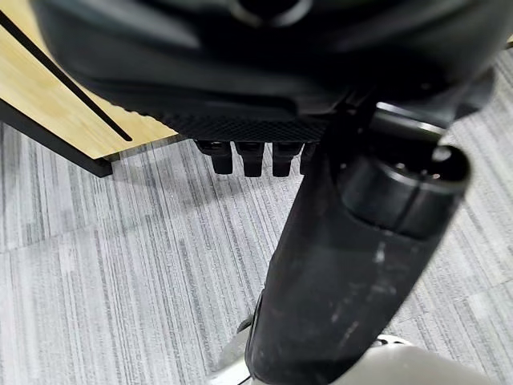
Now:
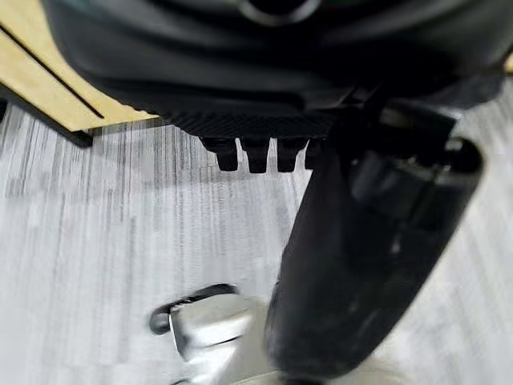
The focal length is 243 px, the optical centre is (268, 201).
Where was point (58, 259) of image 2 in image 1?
[108, 301]
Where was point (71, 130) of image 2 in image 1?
[94, 158]
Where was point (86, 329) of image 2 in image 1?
[162, 368]
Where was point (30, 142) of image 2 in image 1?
[37, 179]
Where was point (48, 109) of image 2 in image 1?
[71, 140]
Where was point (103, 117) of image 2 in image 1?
[130, 139]
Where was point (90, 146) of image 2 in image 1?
[111, 173]
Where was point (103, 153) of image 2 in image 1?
[128, 178]
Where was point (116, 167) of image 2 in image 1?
[147, 191]
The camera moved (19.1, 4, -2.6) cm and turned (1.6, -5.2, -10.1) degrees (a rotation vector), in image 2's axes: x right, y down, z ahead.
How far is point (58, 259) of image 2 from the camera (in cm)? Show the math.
In image 1: (108, 301)
Lens distortion: small
With the camera's turn undone = (108, 301) rotated by (-1.6, 5.2, 10.1) degrees = (122, 277)
Disparity in x = 122 - 58 = 64 px
Pixels from centre = 122 - 268 = -146 px
Depth = (focal length · move right - pixels from centre · move ahead) / disparity = (243 · 19.1 - (-146) · (-2.6)) / 64 = (4641.3 - 379.6) / 64 = 4261.7 / 64 = 66.6 cm
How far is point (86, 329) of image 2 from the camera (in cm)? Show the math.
In image 1: (162, 368)
Lens distortion: small
With the camera's turn undone = (162, 368) rotated by (-1.6, 5.2, 10.1) degrees = (158, 352)
Disparity in x = 158 - 86 = 72 px
Pixels from centre = 158 - 268 = -110 px
Depth = (focal length · move right - pixels from centre · move ahead) / disparity = (243 · 19.1 - (-110) · (-2.6)) / 72 = (4641.3 - 286) / 72 = 4355.3 / 72 = 60.5 cm
